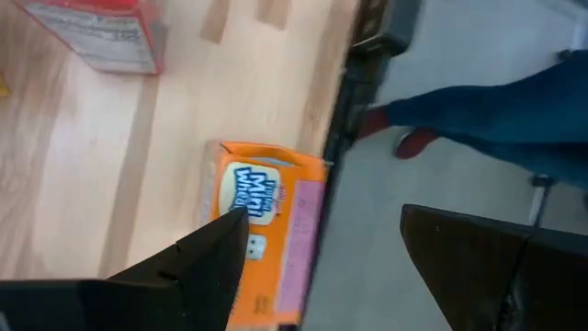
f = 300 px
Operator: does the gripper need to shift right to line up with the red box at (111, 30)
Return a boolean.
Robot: false
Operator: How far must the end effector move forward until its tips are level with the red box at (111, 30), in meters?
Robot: 0.035 m
